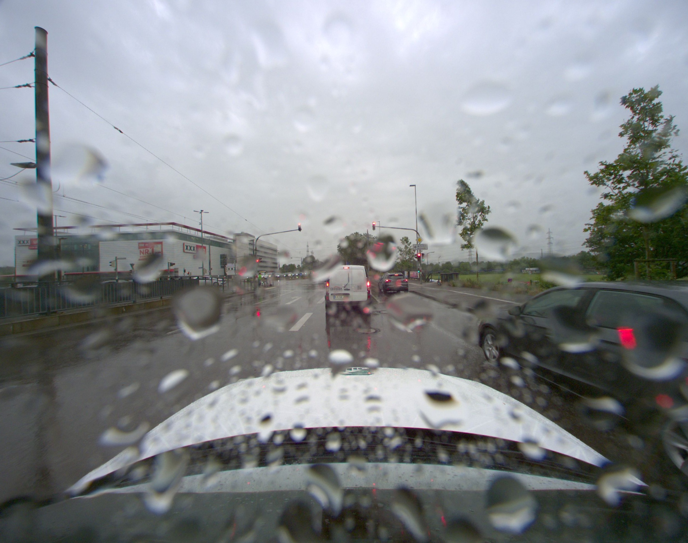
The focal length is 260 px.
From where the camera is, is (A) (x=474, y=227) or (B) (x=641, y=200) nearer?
(B) (x=641, y=200)

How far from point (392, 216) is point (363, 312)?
19.2 metres

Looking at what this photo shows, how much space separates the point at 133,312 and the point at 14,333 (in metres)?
3.25

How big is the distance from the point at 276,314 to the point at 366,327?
3.34 m

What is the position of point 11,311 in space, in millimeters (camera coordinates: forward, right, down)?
(6403, -8384, 1028)

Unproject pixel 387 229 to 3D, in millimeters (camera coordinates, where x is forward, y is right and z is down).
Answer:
(27147, 4076, -4202)

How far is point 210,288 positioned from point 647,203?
66.7 ft

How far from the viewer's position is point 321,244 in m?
9.45

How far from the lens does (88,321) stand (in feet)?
25.8

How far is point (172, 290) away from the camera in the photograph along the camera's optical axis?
12288mm

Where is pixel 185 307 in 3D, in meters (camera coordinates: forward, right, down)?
(12.17, -7.70, 1.75)

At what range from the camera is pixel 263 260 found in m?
27.1

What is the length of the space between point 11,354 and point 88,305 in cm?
217

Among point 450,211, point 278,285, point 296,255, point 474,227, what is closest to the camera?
point 474,227

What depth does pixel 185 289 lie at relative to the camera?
13.3 m

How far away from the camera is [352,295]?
945cm

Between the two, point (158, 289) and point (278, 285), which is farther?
point (278, 285)

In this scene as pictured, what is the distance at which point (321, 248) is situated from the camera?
952cm

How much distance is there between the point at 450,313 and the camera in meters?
8.81

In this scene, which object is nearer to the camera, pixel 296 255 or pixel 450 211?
pixel 450 211

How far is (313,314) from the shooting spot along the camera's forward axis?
9.28 m

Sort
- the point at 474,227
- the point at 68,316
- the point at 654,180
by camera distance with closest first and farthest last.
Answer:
1. the point at 68,316
2. the point at 654,180
3. the point at 474,227

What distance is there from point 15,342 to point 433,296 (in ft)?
48.2
